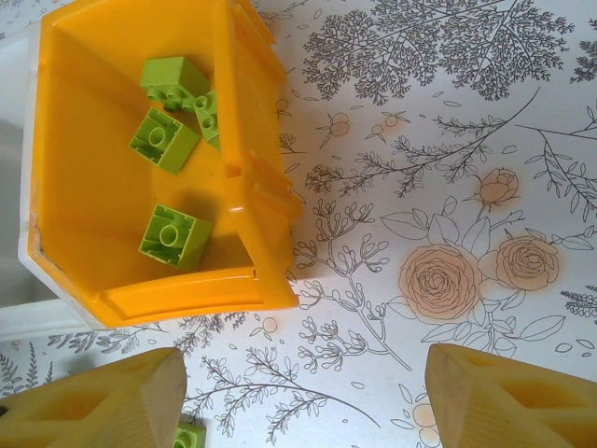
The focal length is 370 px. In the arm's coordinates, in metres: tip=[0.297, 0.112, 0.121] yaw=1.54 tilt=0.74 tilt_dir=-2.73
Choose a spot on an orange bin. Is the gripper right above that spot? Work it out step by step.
Orange bin: at (253, 178)
Spot straight below the gripper: (378, 332)
Gap right in the picture ≈ -0.036 m
Gap up in the picture ≈ 0.066 m
Picture right, in the arm's axes = (cos(yaw), sin(yaw)) = (cos(1.54), sin(1.54)) = (0.031, 1.000)
Picture up, in the arm's axes = (-sin(yaw), cos(yaw)) = (-1.000, 0.031)
Move = gap right * picture right + gap up * picture up = -0.036 * (0.031, 1.000) + 0.066 * (-1.000, 0.031) = (-0.067, -0.034) m
Target = tip + move = (0.297, 0.112) + (-0.067, -0.034) = (0.230, 0.078) m
Distance to move = sqrt((-0.067)^2 + (-0.034)^2) = 0.075 m
Lined up (within 0.02 m)? 0.075 >= 0.02, so no
